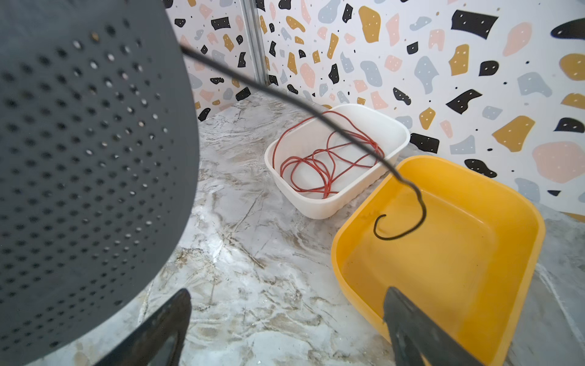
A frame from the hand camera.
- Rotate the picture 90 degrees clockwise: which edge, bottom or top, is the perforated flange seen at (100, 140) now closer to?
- top
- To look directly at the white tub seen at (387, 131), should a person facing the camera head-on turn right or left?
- left
